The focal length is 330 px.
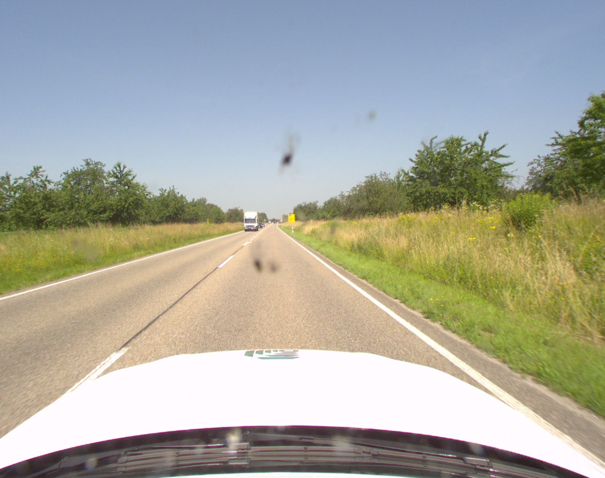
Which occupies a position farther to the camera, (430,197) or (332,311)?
(430,197)

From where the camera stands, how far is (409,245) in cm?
1080

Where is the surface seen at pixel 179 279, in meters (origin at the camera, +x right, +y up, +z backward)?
(-3.48, -1.10, -9.02)

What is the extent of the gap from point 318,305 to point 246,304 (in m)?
1.36

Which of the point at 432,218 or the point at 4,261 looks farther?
the point at 432,218

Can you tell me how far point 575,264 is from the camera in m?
7.05

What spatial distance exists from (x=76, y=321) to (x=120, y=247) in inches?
553

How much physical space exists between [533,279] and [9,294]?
1090 cm

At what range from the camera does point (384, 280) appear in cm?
823

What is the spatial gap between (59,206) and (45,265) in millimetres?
28062

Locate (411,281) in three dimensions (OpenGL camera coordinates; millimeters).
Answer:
(2555, -993, -8437)

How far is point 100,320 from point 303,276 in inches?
219

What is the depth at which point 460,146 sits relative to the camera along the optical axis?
2878cm

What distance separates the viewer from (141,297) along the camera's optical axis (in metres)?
6.70

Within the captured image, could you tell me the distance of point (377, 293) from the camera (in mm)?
7365

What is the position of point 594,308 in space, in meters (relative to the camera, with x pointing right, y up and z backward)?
(4.43, -1.04, -5.71)

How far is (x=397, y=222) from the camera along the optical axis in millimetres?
17800

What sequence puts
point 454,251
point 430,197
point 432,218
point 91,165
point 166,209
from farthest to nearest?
point 166,209 → point 91,165 → point 430,197 → point 432,218 → point 454,251

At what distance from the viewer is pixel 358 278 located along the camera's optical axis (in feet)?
31.1

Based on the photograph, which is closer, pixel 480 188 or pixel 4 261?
pixel 4 261

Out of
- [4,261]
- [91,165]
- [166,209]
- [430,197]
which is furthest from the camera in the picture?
[166,209]

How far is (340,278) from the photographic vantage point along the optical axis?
9.29 m

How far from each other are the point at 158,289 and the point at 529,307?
24.6 ft
